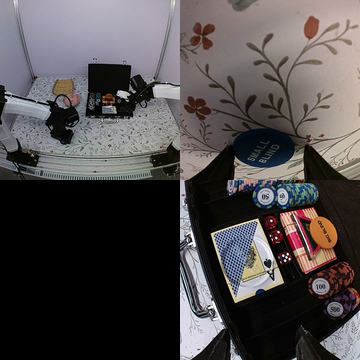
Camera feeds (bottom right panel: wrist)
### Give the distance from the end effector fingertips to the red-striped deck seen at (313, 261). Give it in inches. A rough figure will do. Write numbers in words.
five inches

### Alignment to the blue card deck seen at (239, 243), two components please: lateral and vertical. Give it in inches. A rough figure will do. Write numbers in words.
one inch left, two inches up

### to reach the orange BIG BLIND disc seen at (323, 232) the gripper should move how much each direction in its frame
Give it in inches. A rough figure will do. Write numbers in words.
three inches right, three inches up, four inches forward

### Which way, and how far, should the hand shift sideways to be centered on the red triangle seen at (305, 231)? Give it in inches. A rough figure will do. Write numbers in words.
two inches right

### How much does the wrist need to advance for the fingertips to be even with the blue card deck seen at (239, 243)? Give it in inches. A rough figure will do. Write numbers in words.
three inches

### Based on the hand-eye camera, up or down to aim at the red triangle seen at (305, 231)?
up

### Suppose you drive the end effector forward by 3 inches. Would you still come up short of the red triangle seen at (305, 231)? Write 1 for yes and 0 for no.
1

